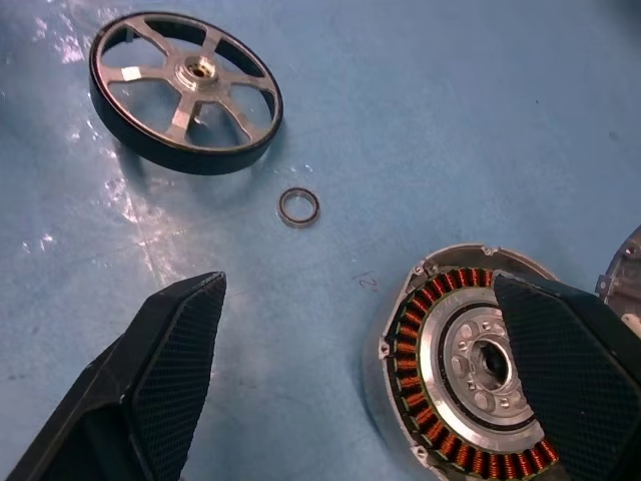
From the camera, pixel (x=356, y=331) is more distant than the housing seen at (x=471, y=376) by 26 mm.
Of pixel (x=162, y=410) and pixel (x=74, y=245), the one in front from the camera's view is pixel (x=162, y=410).
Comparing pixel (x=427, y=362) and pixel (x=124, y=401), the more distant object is pixel (x=427, y=362).
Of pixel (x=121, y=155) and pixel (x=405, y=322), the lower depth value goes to pixel (x=405, y=322).
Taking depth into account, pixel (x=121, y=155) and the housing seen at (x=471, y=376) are 186 mm apart.
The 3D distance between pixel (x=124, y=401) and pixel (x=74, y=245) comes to 134 mm.
